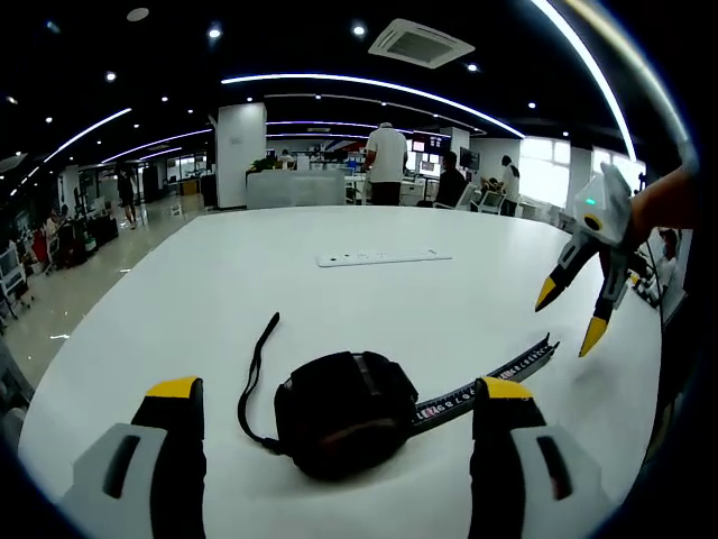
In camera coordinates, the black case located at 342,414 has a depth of 0.10 meters.
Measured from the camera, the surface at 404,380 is 0.12 meters away.
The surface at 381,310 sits 0.31 meters from the camera.
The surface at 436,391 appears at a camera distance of 0.19 meters.
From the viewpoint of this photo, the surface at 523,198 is 4.78 meters away.
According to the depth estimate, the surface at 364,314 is 0.30 meters from the camera.
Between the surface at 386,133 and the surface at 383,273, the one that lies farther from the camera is the surface at 386,133.
